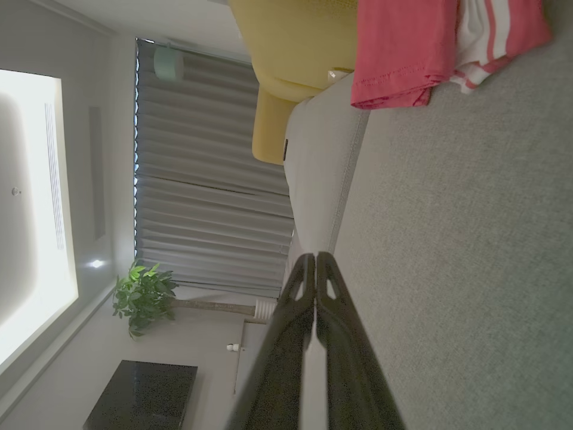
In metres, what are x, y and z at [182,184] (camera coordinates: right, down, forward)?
(-1.319, -0.387, 3.933)

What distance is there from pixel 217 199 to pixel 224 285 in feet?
4.272

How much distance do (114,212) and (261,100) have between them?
2389mm

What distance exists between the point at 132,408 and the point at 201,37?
314.2 cm

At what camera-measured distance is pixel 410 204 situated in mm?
228

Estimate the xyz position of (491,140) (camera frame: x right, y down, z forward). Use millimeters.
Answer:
(116, -43, 159)

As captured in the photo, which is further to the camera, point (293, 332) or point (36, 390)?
point (36, 390)

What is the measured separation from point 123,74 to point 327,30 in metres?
3.604

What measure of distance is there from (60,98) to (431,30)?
10.662 ft

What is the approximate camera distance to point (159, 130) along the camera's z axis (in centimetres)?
373.3

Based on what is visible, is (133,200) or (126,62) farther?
(133,200)

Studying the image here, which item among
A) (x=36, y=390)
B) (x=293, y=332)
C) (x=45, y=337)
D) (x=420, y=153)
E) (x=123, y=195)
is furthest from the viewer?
(x=123, y=195)

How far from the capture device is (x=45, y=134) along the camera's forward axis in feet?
8.378

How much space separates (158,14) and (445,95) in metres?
2.548

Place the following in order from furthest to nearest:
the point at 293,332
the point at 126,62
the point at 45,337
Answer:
the point at 126,62 > the point at 45,337 > the point at 293,332

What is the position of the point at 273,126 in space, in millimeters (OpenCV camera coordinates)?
(-122, -835, 2894)

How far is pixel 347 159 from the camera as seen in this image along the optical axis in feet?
2.046

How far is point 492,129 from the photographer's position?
0.521 ft

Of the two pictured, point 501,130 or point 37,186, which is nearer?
point 501,130

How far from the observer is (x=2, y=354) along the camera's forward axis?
2325 millimetres

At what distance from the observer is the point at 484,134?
0.164 meters

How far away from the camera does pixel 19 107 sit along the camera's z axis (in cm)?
227.0

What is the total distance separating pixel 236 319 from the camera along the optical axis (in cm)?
379.4
